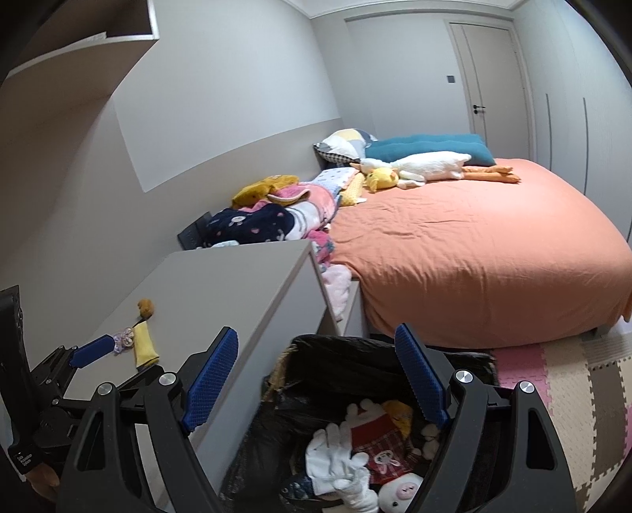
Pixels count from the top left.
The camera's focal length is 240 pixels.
* **camera-to-spot at pixel (369, 313) distance:** 90.7 cm
* **nearest pick (the spot at pixel (137, 177), the spot at pixel (249, 137)):** The spot at pixel (137, 177)
* **range offset the spot at pixel (379, 63) behind the spot at pixel (441, 337):** 117.6 cm
* **distance from camera to the spot at pixel (438, 360):** 8.3 cm
* **depth of the spot at pixel (158, 94):** 54.2 cm
